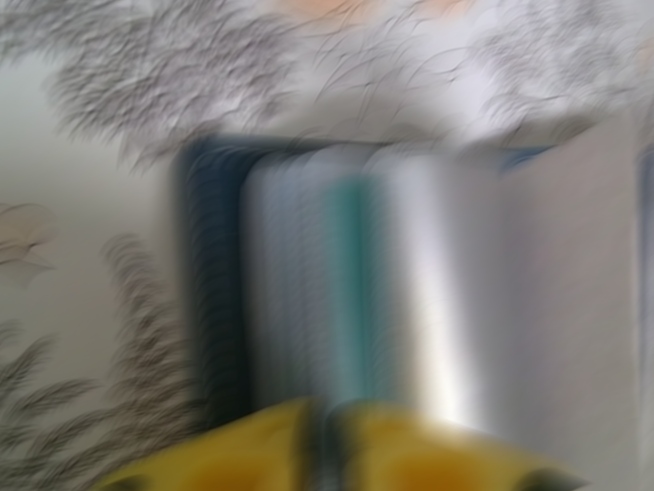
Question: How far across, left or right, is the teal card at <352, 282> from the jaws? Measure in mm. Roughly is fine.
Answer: 5 mm to the right

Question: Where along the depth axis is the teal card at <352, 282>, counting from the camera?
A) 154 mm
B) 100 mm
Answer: B

